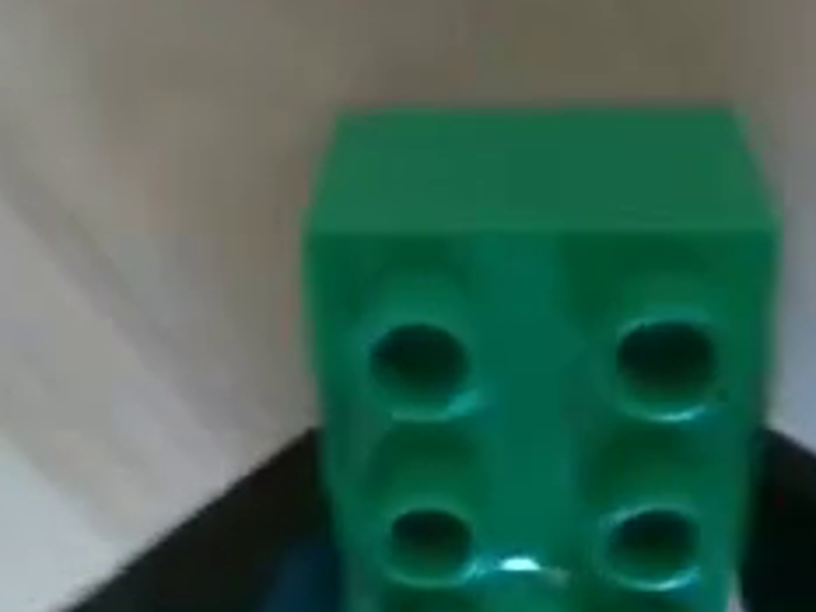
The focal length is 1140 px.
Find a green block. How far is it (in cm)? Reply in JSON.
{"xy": [537, 239], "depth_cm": 7.5}
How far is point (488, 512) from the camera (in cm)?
8.5
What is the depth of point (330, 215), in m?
0.08
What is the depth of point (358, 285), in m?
0.08
